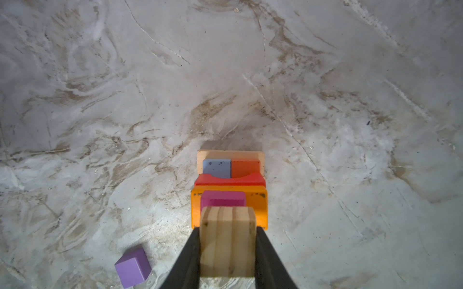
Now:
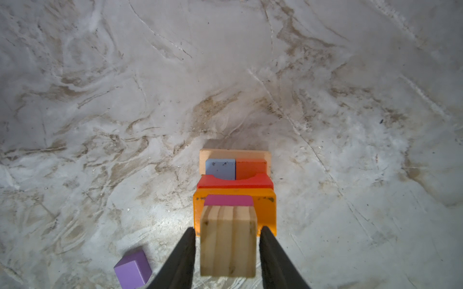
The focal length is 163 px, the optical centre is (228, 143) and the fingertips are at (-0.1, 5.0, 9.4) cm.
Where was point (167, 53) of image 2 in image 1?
[166, 60]
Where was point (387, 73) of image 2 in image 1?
[373, 78]
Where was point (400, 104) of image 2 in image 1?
[385, 107]
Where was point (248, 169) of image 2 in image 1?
[243, 168]
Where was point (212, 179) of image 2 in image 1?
[208, 177]
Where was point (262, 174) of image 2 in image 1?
[256, 173]
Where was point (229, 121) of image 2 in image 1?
[225, 123]
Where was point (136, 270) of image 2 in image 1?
[136, 267]
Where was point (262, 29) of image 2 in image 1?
[255, 38]
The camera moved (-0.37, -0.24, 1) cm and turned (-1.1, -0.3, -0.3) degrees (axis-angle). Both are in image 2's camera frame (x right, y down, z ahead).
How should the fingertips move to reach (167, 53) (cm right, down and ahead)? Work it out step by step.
Match in image 1: (166, 60)
Lens distortion: small
Corrected for the turn = (166, 60) rotated by (1.1, 0.3, 0.3) degrees = (167, 56)
Disparity in y = 56 - 53 = 3 px, too small to triangulate
Depth by eye ≈ 17.8 cm
Right of the camera ≈ -6.7 cm
Down from the camera ≈ -9.2 cm
From the fingertips = (right, down, depth) - fingertips = (-6.7, -9.2, 17.8) - (-0.1, 5.0, 9.4) = (-6.6, -14.2, 8.4) cm
Would closing now pinch that exact spot? no
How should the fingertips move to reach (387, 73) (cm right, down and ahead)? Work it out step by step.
Match in image 1: (373, 78)
Lens distortion: small, but non-square pixels can throw off triangulation
Depth by eye ≈ 17.1 cm
Right of the camera ≈ 16.9 cm
Down from the camera ≈ -6.9 cm
From the fingertips = (right, down, depth) - fingertips = (16.9, -6.9, 17.1) - (-0.1, 5.0, 9.4) = (17.0, -11.9, 7.7) cm
Would closing now pinch that exact spot? no
